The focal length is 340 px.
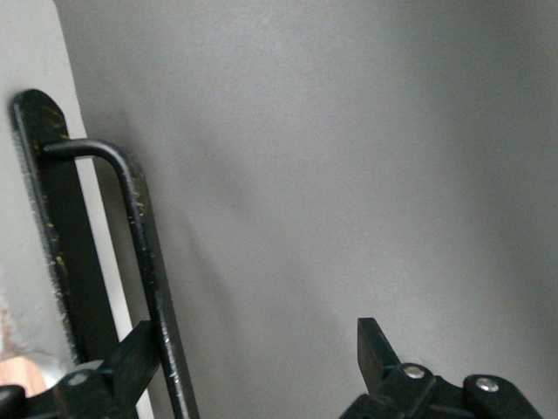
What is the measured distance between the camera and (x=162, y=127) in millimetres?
275

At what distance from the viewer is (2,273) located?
0.111m

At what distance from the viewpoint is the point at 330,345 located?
30.1 cm

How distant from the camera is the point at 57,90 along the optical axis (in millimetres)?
146

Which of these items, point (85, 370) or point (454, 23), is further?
point (454, 23)

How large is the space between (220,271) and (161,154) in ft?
0.357

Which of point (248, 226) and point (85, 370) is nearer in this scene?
point (85, 370)

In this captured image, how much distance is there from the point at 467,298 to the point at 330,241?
13.6 cm

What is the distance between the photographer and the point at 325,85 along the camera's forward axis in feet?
0.904

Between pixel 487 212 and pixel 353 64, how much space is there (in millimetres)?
172

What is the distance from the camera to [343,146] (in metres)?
0.282

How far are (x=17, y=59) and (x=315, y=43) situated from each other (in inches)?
8.11

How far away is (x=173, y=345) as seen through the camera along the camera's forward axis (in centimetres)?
14.4

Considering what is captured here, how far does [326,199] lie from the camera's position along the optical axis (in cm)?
28.6

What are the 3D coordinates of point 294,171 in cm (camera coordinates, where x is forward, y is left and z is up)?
(28.3, -1.0, 3.5)

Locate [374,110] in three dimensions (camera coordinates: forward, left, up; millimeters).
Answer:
(279, -77, 85)

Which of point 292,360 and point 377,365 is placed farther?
point 292,360

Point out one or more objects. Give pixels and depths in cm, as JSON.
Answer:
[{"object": "black handle", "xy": [144, 262], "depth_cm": 13.5}]
